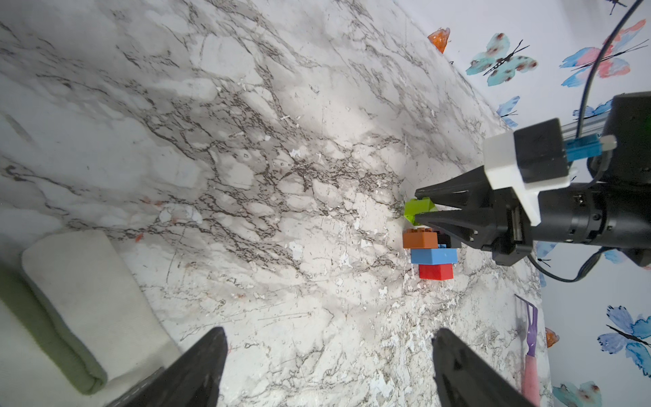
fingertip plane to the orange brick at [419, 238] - 17.8 centimetres
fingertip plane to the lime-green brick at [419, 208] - 17.1 centimetres
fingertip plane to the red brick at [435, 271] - 17.0 centimetres
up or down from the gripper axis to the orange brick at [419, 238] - down
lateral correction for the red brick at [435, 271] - right
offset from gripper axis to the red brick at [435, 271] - 14.1 centimetres right; 11.8 centimetres down
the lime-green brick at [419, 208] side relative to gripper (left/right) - right
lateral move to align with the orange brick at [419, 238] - 11.5 centimetres right
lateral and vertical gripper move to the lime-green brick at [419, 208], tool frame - 10.4 centimetres right; 3.1 centimetres down
